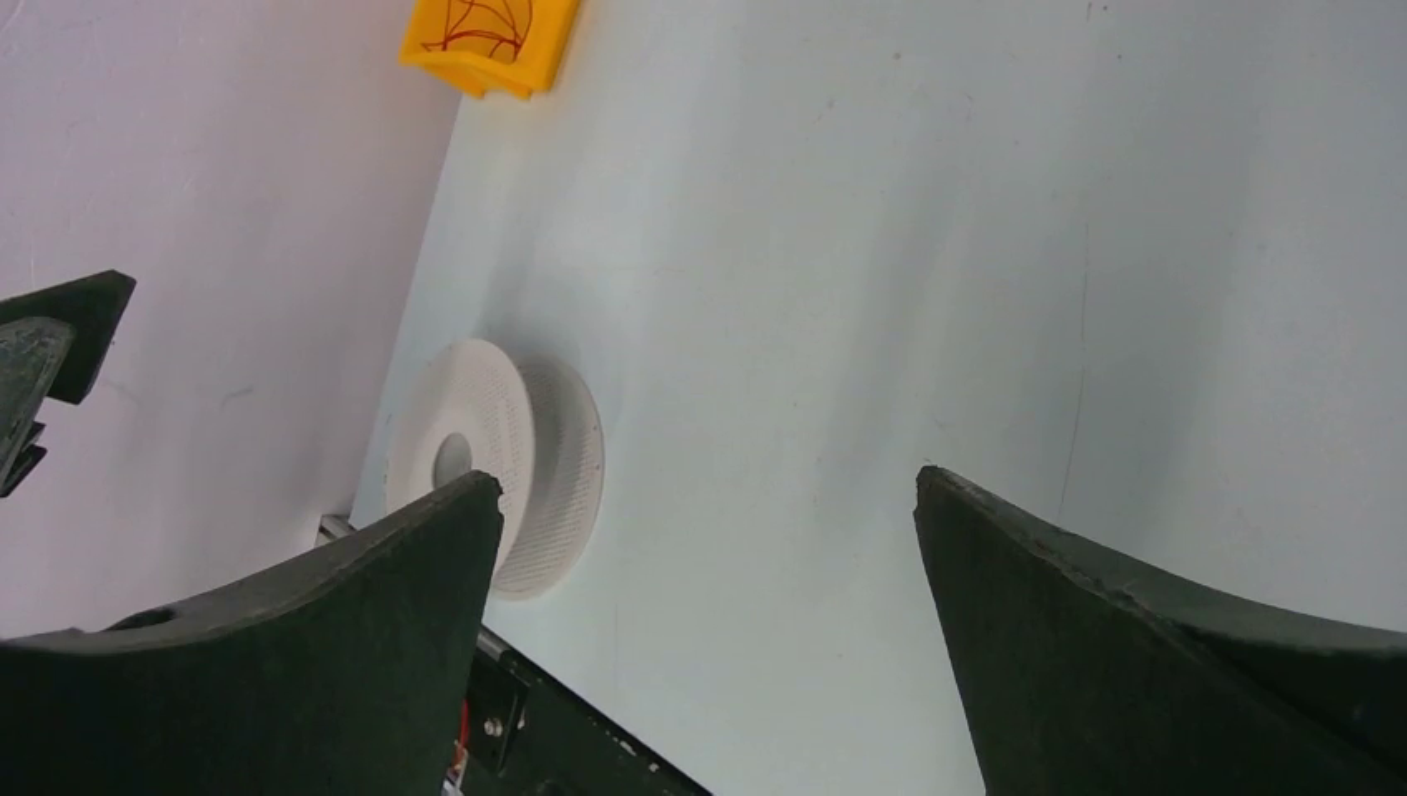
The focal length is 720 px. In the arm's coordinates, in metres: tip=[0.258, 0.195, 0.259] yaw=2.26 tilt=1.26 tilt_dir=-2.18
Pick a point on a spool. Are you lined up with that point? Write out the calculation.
Spool: pixel (495, 418)
Going straight down, the gripper lands at: (1048, 548)
Offset right in the image ~ -0.336 m
Offset up in the image ~ 0.100 m
Image right, in the arm's axes = (cos(yaw), sin(yaw)) = (cos(2.26), sin(2.26)) = (-0.636, 0.772)
Image up, in the arm's axes = (-sin(yaw), cos(yaw)) = (-0.772, -0.636)
Move = offset right * image right + offset up * image up = -0.336 * (-0.636, 0.772) + 0.100 * (-0.772, -0.636) = (0.136, -0.323) m
Target = tip + move = (0.258, 0.195) + (0.136, -0.323) = (0.394, -0.128) m
Distance to move = sqrt(0.136**2 + (-0.323)**2) = 0.350 m
Lined up (within 0.02 m)? 0.350 >= 0.02, so no
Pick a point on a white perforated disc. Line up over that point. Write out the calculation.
White perforated disc: pixel (569, 476)
Going straight down, the gripper lands at: (1048, 548)
Offset right in the image ~ -0.333 m
Offset up in the image ~ 0.067 m
Image right, in the arm's axes = (cos(yaw), sin(yaw)) = (cos(2.26), sin(2.26)) = (-0.636, 0.772)
Image up, in the arm's axes = (-sin(yaw), cos(yaw)) = (-0.772, -0.636)
Move = offset right * image right + offset up * image up = -0.333 * (-0.636, 0.772) + 0.067 * (-0.772, -0.636) = (0.160, -0.300) m
Target = tip + move = (0.258, 0.195) + (0.160, -0.300) = (0.418, -0.105) m
Distance to move = sqrt(0.160**2 + (-0.300)**2) = 0.340 m
Lined up before moving (within 0.02 m)? 0.340 >= 0.02, so no
